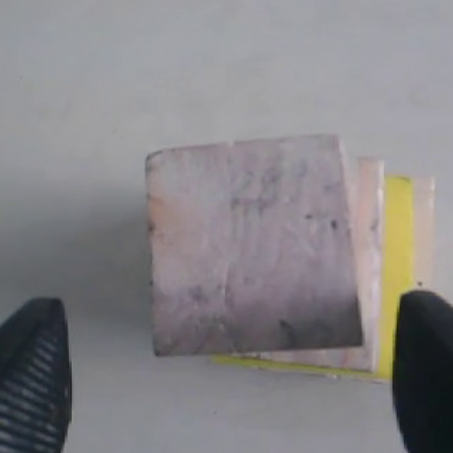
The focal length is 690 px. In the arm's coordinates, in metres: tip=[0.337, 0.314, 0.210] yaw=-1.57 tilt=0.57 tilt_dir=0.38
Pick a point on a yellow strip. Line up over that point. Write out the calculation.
Yellow strip: pixel (398, 256)
Where the gripper would land: (240, 342)
Error right in the picture ≈ 0.032 m
Error up in the picture ≈ 0.018 m
Picture right, in the arm's axes = (cos(yaw), sin(yaw)) = (cos(-1.57), sin(-1.57)) = (0.001, -1.000)
Picture up, in the arm's axes = (-sin(yaw), cos(yaw)) = (1.000, 0.001)
Move = error right × picture right + error up × picture up = 0.032 × (0.001, -1.000) + 0.018 × (1.000, 0.001) = (0.018, -0.032) m
Target = tip + move = (0.337, 0.314) + (0.018, -0.032) = (0.355, 0.282) m
Length of the move = √(0.018² + (-0.032)²) = 0.037 m
Lined up before the move (within 0.02 m)? 0.037 ≥ 0.02, so no
